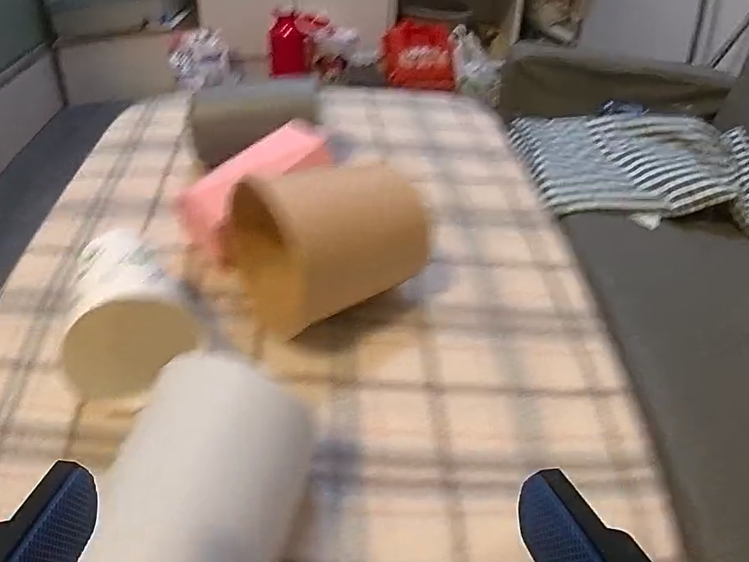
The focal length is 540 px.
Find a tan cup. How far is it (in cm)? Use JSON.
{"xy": [317, 242], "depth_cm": 24.3}
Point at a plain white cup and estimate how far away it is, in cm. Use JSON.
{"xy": [202, 488], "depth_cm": 16.3}
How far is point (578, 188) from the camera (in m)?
0.747
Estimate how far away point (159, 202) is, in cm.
39.1
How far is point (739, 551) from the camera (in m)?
0.360
